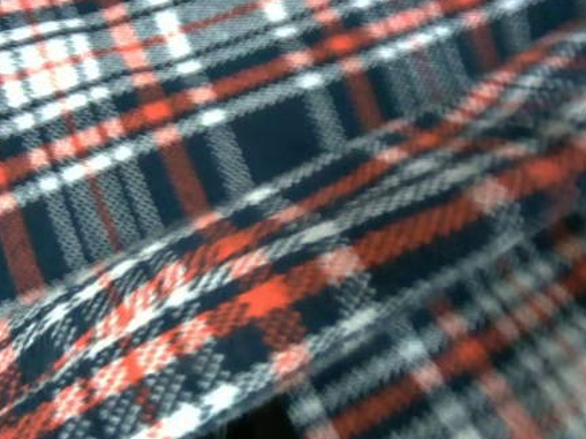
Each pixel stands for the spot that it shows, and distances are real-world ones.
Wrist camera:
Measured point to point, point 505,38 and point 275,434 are 5.2 in apart.
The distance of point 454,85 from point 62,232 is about 4.5 in.
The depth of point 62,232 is 3.8 in.
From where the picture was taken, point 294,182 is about 4.5 in away.
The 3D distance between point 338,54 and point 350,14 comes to 0.5 in.
